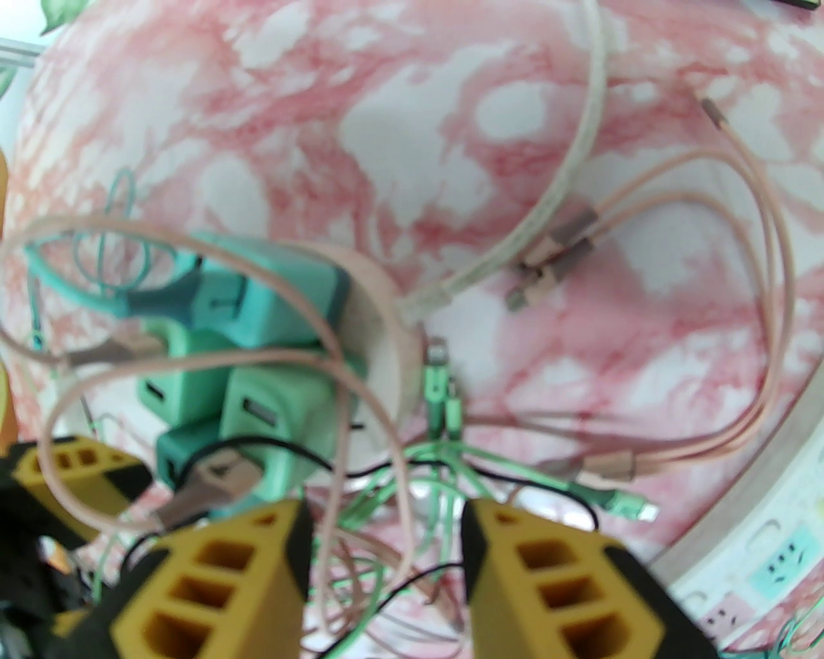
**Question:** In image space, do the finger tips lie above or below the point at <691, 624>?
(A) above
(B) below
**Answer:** A

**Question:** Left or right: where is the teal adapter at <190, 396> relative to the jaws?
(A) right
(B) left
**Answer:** B

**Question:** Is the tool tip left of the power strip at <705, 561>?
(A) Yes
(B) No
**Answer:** A

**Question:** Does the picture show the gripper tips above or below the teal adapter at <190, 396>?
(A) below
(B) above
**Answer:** A

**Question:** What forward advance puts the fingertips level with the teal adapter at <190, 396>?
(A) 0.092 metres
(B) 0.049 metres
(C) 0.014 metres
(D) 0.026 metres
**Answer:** B

